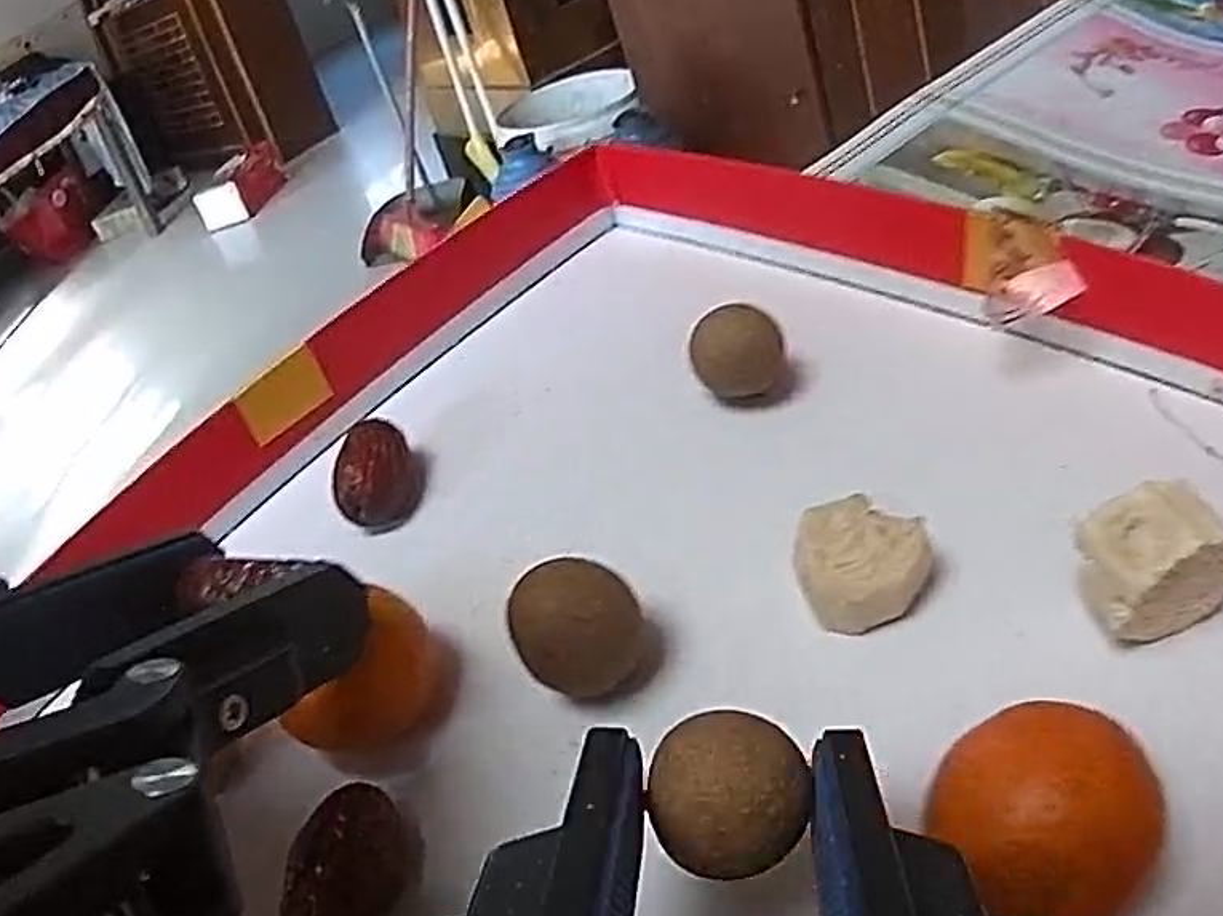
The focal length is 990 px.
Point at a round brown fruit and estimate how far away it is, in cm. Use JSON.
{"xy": [731, 795], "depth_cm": 11.1}
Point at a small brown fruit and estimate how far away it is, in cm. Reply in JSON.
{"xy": [357, 854], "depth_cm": 14.3}
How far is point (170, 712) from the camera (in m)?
0.10
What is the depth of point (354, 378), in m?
0.25
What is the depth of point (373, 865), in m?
0.14
